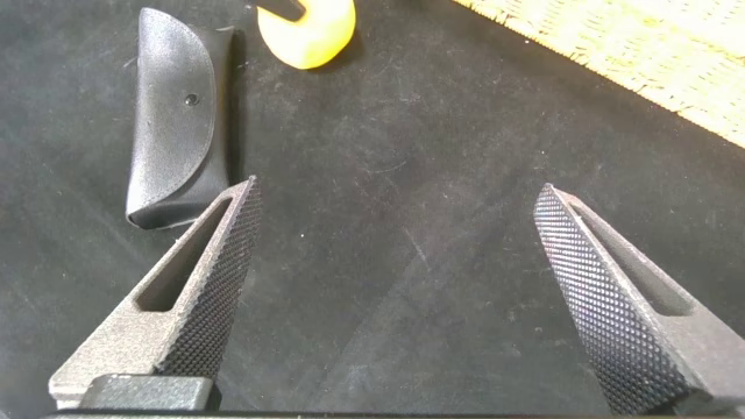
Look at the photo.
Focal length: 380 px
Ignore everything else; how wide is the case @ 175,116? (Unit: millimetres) 64 mm.
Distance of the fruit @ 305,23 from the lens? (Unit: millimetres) 268 mm.
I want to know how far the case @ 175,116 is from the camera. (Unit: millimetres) 275 mm.
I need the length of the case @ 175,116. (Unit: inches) 6.2 in.
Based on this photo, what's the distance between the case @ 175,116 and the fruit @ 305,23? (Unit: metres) 0.116 m.
